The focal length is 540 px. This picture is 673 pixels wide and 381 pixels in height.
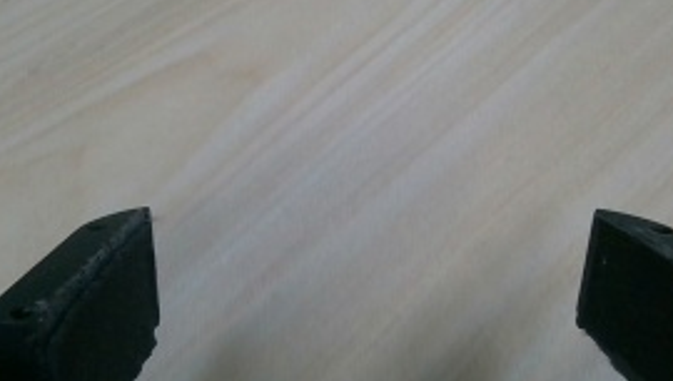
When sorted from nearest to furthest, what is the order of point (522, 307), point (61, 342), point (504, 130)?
point (61, 342), point (522, 307), point (504, 130)

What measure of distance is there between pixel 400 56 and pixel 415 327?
0.08 meters

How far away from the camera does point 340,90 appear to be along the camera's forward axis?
15.6cm

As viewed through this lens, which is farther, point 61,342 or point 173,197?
point 173,197

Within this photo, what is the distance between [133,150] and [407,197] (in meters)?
0.07

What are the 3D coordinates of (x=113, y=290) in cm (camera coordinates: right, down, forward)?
(-3.3, 1.5, 7.8)

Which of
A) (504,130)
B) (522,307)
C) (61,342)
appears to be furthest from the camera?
(504,130)

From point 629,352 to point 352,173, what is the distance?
77 mm

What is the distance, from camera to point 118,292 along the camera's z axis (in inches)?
3.15

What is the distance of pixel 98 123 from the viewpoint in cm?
14.9

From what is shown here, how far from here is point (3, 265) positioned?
0.13m

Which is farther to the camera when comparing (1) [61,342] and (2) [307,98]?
(2) [307,98]

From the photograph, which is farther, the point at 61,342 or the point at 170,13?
the point at 170,13

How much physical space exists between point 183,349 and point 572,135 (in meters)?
0.12

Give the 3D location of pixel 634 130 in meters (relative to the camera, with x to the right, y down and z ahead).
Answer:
(0.082, -0.016, 0.151)

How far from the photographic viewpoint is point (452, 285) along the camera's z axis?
12.9cm

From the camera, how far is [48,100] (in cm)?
15.2

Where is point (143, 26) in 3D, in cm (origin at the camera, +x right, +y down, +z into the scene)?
(-6.0, -5.1, 16.6)

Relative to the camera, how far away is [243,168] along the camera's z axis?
0.469ft

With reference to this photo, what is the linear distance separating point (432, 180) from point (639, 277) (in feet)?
0.21

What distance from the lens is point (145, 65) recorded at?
0.521 feet

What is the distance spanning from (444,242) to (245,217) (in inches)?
1.97

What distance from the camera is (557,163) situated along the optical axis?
0.478 feet
